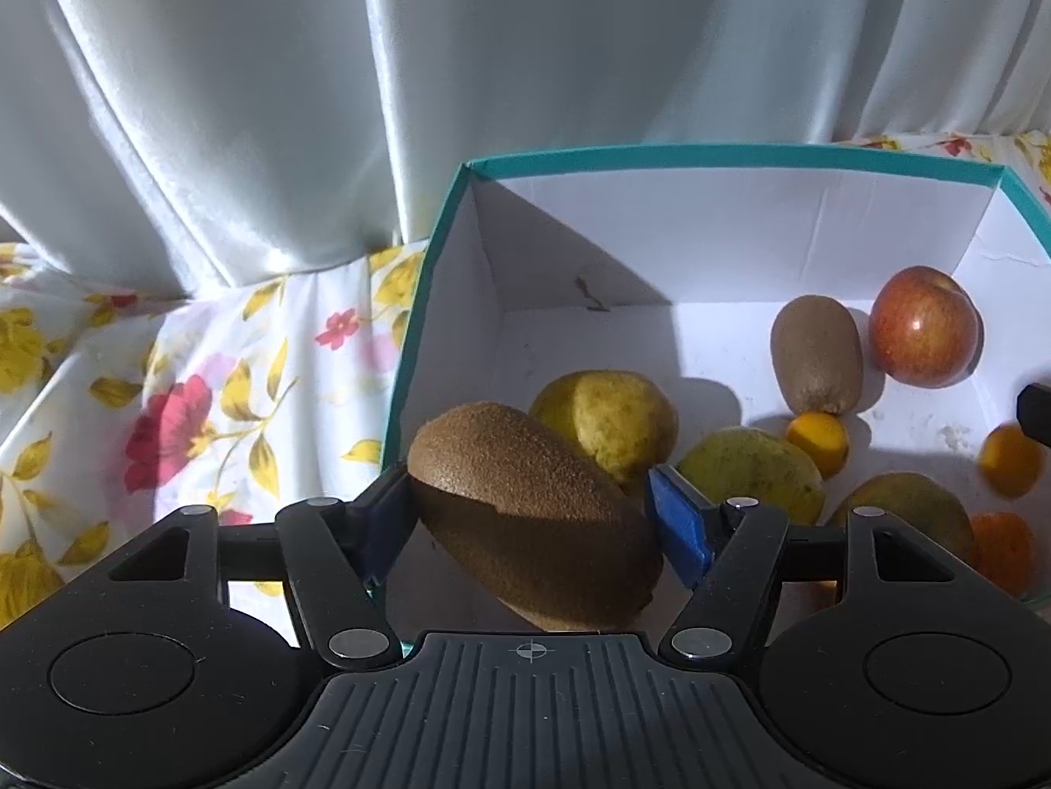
[request] Suppose you skip the red apple except when it is farther from the camera than the brown kiwi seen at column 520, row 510. Do you skip the red apple?
[reply] No.
[request] On a mirror-reversed display of this view, which side of the red apple would the brown kiwi show up on, left or right?
[reply] Right.
[request] On which side should I place a label so it sits over the red apple, left or right?
[reply] Right.
[request] If a portrait-mode effect kept the foreground crisp and blurred the background, which of the brown kiwi or the red apple would end up sharper?
[reply] The brown kiwi.
[request] To swap the brown kiwi and the small orange fruit seen at column 819, row 433, which way should someone at the camera slide the brown kiwi, right or left?
[reply] Right.
[request] If you slide a card upward over the picture from the bottom, which of the red apple or the brown kiwi disappears later?
[reply] The red apple.
